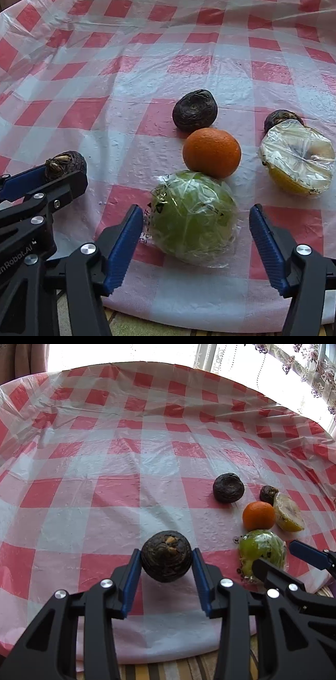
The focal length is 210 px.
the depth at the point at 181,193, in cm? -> 11.5 centimeters
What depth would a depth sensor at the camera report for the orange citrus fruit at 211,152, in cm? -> 13.3 centimeters
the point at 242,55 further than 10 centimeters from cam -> yes
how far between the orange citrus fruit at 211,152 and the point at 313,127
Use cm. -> 12.7 centimeters
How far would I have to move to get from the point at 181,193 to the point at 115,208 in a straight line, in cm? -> 6.7 centimeters
